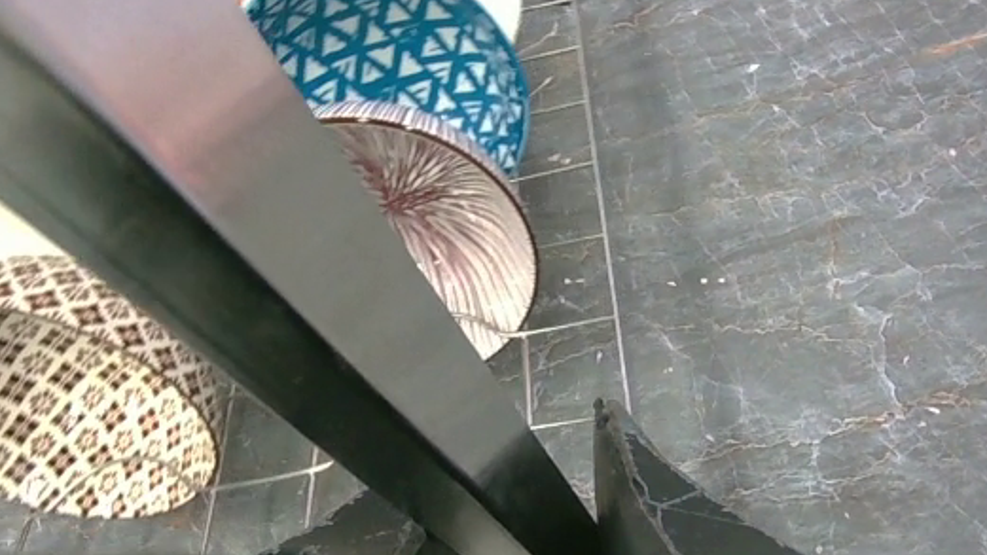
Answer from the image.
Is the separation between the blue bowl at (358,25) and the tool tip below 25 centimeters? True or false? true
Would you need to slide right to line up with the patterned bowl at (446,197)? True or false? false
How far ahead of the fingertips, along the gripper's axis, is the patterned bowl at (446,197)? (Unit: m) Approximately 0.125 meters.
